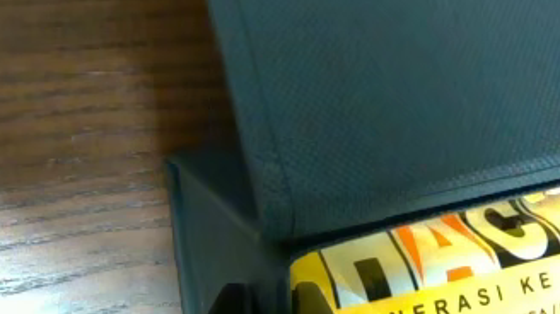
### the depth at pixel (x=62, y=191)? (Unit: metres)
The camera is 0.141 m from pixel (x=62, y=191).

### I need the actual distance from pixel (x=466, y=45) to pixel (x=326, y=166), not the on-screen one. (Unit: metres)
About 0.033 m.

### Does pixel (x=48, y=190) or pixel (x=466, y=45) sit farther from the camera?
That's pixel (x=48, y=190).

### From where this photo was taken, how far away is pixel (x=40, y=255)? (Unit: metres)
The camera is 0.141 m from pixel (x=40, y=255).

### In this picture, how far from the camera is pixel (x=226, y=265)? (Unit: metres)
About 0.103 m.

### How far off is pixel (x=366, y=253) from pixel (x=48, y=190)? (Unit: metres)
Approximately 0.081 m.

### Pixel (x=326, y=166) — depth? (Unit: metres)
0.077 m.

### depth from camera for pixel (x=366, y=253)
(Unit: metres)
Somewhere near 0.110 m.

